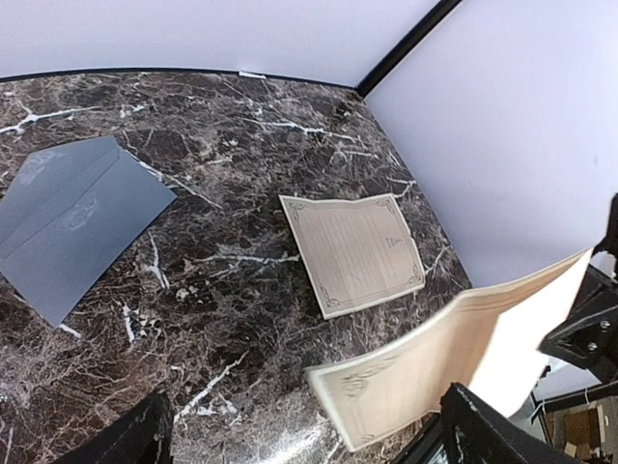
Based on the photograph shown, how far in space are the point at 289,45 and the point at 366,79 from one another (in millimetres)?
317

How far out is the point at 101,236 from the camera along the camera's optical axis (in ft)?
1.059

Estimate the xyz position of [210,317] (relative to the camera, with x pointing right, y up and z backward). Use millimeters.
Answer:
(-101, -94, -356)

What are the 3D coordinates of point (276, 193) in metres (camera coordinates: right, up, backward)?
(-0.037, 0.060, -0.497)

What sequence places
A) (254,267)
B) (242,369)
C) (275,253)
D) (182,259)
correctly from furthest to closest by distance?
1. (275,253)
2. (254,267)
3. (182,259)
4. (242,369)

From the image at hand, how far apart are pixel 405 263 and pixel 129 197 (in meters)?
0.447

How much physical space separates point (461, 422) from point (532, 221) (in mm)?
735

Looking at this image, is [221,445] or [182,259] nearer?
[221,445]

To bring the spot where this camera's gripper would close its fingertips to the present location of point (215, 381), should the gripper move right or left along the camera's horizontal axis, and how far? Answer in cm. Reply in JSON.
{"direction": "left", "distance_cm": 9.4}

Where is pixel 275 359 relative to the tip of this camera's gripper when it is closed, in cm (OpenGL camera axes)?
(-3.3, -9.5, -28.2)

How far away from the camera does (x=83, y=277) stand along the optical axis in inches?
11.50

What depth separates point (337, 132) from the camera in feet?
2.198

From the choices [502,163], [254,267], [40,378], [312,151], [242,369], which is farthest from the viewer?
[502,163]

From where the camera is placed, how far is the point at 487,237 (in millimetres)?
719

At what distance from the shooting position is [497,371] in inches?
6.04

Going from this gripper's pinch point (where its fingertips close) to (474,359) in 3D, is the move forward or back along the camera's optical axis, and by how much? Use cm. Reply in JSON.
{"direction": "forward", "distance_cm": 4.7}

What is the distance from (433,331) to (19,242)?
0.382 m

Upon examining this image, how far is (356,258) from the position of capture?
522 mm

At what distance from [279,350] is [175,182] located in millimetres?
250

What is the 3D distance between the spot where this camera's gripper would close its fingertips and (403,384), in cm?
7.7

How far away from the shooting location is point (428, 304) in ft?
1.895

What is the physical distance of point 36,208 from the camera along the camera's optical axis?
0.287m

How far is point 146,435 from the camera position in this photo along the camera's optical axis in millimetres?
72

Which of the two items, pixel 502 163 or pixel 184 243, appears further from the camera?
pixel 502 163

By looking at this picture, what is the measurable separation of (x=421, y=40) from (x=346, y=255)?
633 millimetres

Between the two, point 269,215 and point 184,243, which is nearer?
point 184,243

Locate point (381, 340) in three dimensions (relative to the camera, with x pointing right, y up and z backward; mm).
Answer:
(122, -162, -475)
